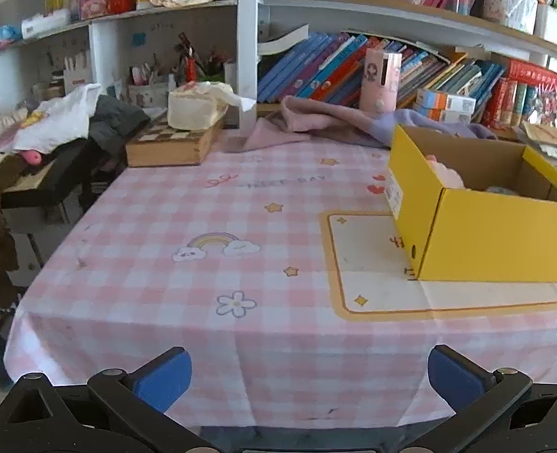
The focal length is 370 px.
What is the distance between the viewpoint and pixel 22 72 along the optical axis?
92.4cm

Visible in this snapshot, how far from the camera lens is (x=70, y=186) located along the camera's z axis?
0.643 meters

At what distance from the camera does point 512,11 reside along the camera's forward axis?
61.0cm

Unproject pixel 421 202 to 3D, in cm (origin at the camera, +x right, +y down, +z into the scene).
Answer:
(15.7, -2.8, 38.4)

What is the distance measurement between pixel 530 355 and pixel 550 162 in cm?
51.2

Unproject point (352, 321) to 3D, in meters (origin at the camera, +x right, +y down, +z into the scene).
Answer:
(0.071, 0.091, 0.337)

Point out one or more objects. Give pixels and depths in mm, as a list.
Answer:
- tissue pack (193, 111): 641 mm

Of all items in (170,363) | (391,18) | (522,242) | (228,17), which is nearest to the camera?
(170,363)

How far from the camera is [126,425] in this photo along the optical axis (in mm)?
67

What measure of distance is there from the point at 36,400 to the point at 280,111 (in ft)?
2.580

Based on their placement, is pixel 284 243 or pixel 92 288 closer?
pixel 92 288

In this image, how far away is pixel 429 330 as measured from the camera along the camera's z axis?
1.067 ft

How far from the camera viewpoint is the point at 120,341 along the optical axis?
0.343m

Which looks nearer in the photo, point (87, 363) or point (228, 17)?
point (87, 363)

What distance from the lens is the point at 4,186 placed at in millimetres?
592

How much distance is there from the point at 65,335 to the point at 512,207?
0.501 meters

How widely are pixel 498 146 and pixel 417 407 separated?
0.407m

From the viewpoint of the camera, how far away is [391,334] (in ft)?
1.062
